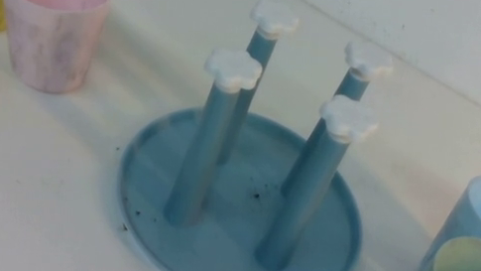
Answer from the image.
If a cloth is pulled across the picture starting from the right edge, which gets covered first: the white flower cap seen at x=235, y=69 or the pale mint-green cup seen at x=464, y=257?
A: the pale mint-green cup
B: the white flower cap

A

Seen from the camera, does reaching the pale mint-green cup seen at x=464, y=257 from its right put the hand between the white flower cap seen at x=235, y=69 and the pale mint-green cup seen at x=464, y=257?
A: no
B: yes

A

Cropping away the upper part of the picture bit by bit, which of the pale mint-green cup seen at x=464, y=257 or the white flower cap seen at x=235, y=69 is the last to remain?
A: the white flower cap
B: the pale mint-green cup

B

